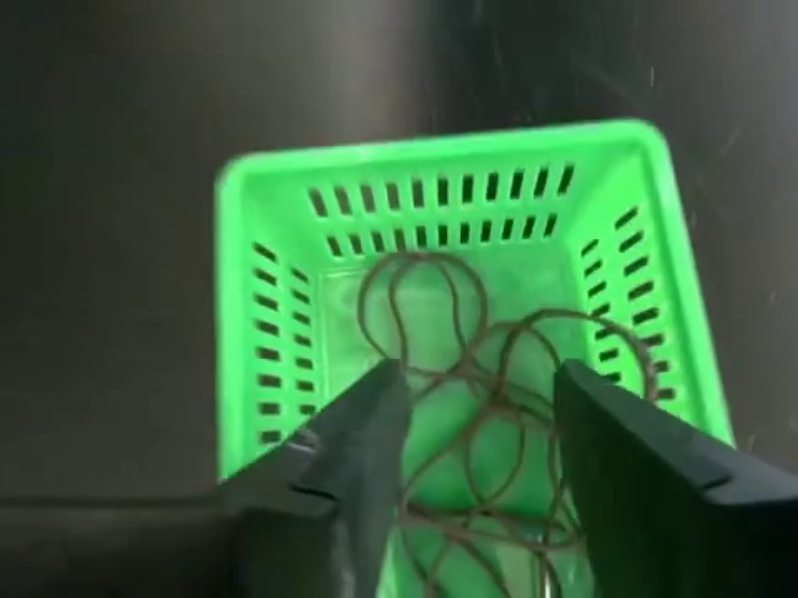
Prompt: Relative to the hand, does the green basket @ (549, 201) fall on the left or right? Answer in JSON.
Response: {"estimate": "right"}

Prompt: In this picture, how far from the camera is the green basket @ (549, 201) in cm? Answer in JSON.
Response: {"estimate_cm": 16.3}

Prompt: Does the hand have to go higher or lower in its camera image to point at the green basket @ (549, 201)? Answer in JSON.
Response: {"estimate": "up"}

